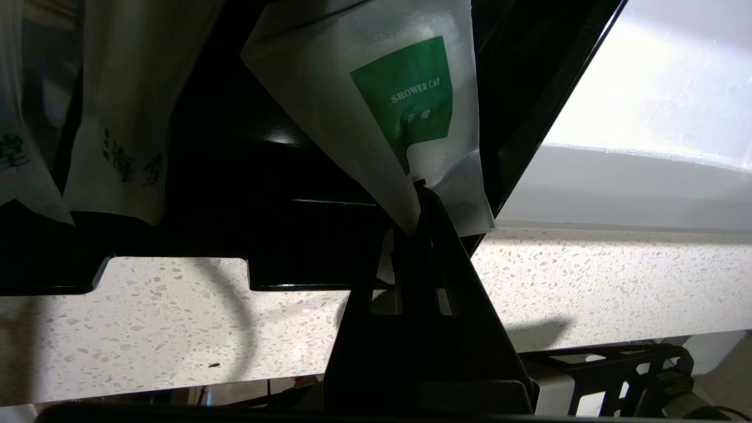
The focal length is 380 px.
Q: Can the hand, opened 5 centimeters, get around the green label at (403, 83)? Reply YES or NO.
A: YES.
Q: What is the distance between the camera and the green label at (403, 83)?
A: Somewhere near 10.7 centimeters.
